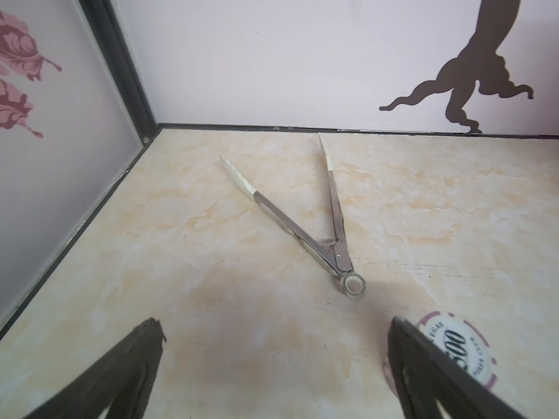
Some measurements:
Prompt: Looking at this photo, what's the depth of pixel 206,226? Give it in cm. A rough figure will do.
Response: about 28 centimetres

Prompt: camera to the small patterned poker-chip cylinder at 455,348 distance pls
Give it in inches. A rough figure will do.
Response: about 6 inches

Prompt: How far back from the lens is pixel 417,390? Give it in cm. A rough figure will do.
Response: about 8 centimetres

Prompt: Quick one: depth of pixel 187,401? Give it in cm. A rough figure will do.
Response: about 18 centimetres

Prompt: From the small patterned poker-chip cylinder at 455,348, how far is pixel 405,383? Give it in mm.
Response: about 79 millimetres

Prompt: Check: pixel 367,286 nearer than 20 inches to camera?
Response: yes

